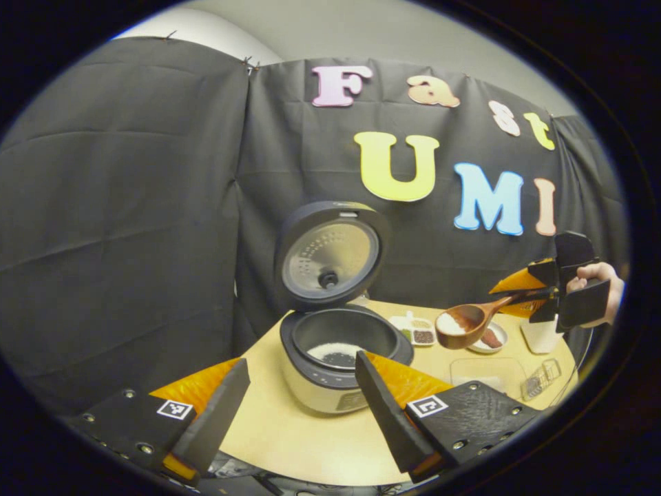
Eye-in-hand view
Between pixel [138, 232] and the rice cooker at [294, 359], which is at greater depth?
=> pixel [138, 232]
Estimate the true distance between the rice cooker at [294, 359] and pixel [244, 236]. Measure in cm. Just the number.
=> 80.9
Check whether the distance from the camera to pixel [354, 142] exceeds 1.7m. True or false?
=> False.
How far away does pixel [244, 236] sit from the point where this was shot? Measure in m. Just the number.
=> 1.010
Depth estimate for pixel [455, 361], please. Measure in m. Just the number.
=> 0.517
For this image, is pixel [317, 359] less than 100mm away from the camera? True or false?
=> False.
